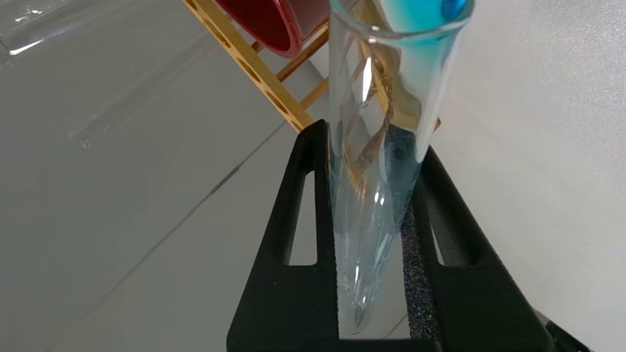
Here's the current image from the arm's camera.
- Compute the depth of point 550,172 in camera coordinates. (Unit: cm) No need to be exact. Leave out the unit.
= 26
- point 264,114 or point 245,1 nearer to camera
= point 245,1
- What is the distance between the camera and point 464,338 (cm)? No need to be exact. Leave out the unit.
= 7
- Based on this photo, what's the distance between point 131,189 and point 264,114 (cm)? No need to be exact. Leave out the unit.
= 18
